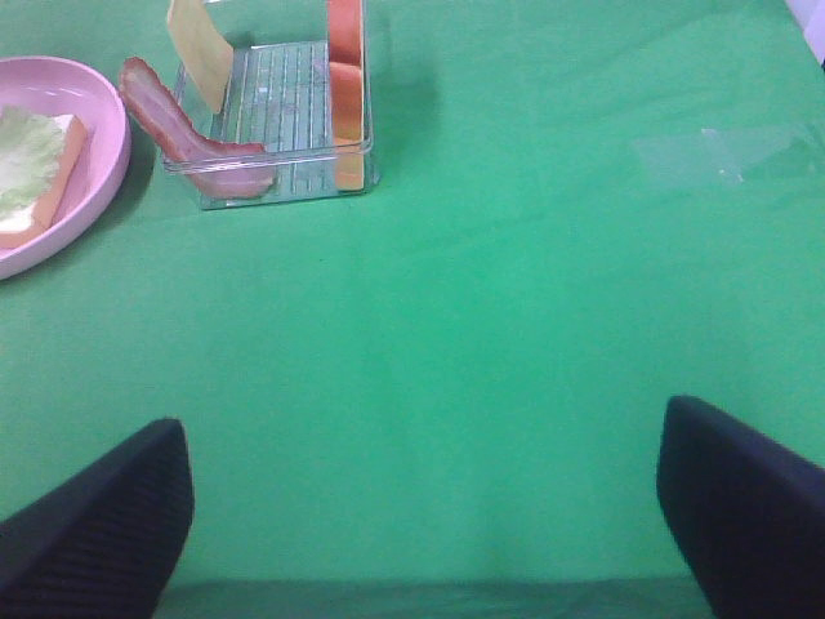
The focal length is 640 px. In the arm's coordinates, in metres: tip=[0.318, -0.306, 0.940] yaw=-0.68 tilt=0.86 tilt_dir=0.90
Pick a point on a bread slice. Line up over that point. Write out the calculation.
Bread slice: pixel (21, 225)
Spot straight below the gripper: (407, 563)
Error right in the picture ≈ -0.240 m
Error up in the picture ≈ 0.200 m
Picture right, in the arm's axes = (cos(yaw), sin(yaw)) = (cos(-0.68), sin(-0.68)) = (0.778, -0.629)
Picture up, in the arm's axes = (-sin(yaw), cos(yaw)) = (0.629, 0.778)
Move = error right × picture right + error up × picture up = -0.240 × (0.778, -0.629) + 0.200 × (0.629, 0.778) = (-0.061, 0.307) m
Goal = tip + move = (0.318, -0.306) + (-0.061, 0.307) = (0.257, 0.001) m
Distance to move = √((-0.061)² + 0.307²) = 0.313 m
Lined up to begin with (within 0.02 m)? 0.313 ≥ 0.02, so no
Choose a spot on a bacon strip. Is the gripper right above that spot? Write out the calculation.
Bacon strip: pixel (150, 102)
Spot straight below the gripper: (407, 563)
Error right in the picture ≈ -0.152 m
Error up in the picture ≈ 0.253 m
Picture right, in the arm's axes = (cos(yaw), sin(yaw)) = (cos(-0.68), sin(-0.68)) = (0.778, -0.629)
Picture up, in the arm's axes = (-sin(yaw), cos(yaw)) = (0.629, 0.778)
Move = error right × picture right + error up × picture up = -0.152 × (0.778, -0.629) + 0.253 × (0.629, 0.778) = (0.041, 0.292) m
Goal = tip + move = (0.318, -0.306) + (0.041, 0.292) = (0.359, -0.014) m
Distance to move = √(0.041² + 0.292²) = 0.295 m
Lined up (within 0.02 m)? 0.295 ≥ 0.02, so no
